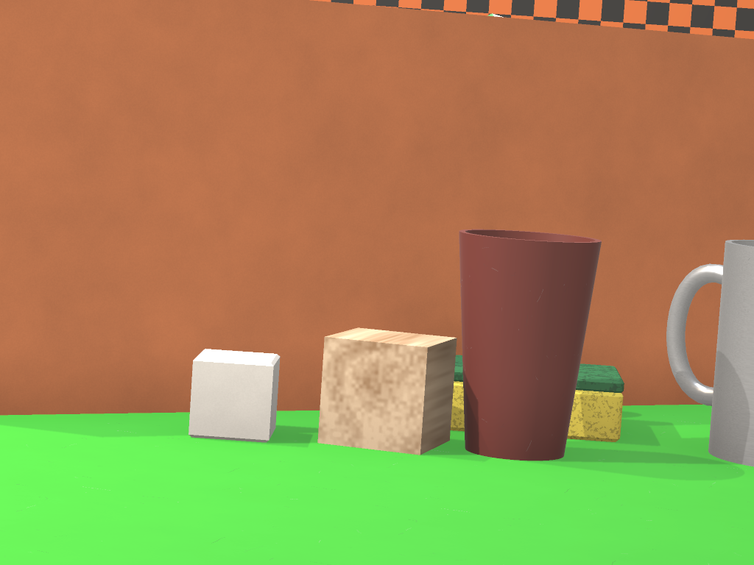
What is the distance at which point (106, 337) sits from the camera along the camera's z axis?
111.8 centimetres

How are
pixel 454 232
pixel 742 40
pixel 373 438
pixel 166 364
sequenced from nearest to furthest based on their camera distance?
pixel 373 438
pixel 166 364
pixel 454 232
pixel 742 40

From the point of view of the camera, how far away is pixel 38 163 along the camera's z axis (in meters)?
1.090

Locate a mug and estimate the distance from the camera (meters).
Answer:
(730, 352), 1.102 meters

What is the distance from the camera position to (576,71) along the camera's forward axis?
1.239 m

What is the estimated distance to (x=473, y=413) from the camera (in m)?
1.071

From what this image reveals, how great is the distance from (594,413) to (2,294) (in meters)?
0.311

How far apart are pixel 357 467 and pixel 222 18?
0.859ft

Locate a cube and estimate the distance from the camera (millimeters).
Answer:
(234,395), 1062 millimeters

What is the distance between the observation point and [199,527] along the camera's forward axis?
85.3 cm

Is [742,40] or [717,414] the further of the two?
[742,40]

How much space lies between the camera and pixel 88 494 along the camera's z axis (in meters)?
0.906

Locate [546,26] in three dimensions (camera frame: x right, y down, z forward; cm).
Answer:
(9.6, -14.4, 122.6)

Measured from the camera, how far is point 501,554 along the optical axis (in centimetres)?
84.1

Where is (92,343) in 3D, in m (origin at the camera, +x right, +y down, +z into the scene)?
(-0.146, 0.031, 1.114)

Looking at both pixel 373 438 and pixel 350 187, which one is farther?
pixel 350 187

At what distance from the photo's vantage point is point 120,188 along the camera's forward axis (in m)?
1.112

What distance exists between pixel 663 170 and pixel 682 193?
0.020 m

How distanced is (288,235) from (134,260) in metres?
0.089
